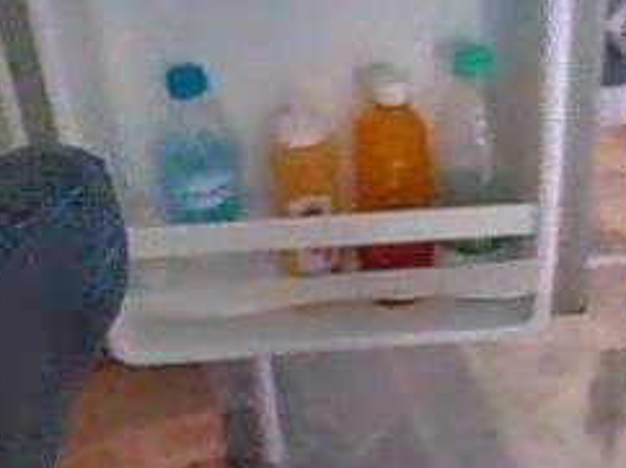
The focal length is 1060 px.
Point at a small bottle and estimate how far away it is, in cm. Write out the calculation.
Position in the image: (197, 156)
Edge pixels: (188, 62), (203, 220)
Apparent span = sqrt((203 - 188)^2 + (220 - 62)^2) = 159 px
Physical span: about 11.9 cm
Depth = focal length * physical span / apparent span = 1060 * 11.9 / 159 = 79.3 cm
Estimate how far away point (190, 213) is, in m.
0.79
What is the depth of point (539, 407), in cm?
115.9
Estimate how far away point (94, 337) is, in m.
0.10
